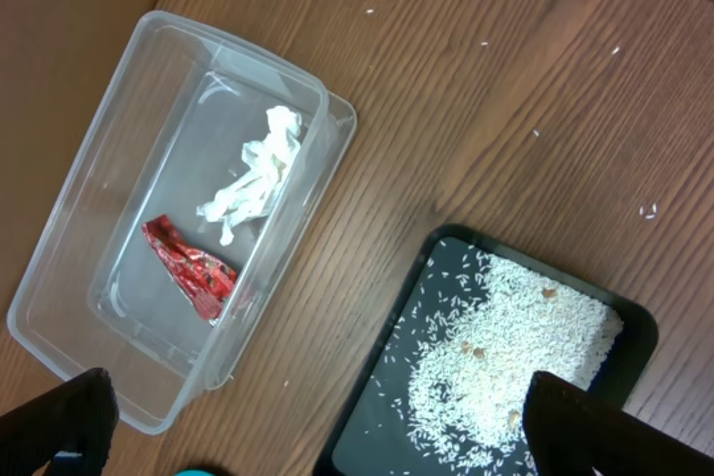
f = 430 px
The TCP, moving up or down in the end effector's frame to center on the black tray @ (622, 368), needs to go 171 mm down.
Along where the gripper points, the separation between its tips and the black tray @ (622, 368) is 201 mm.
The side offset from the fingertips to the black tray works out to 248 mm right.
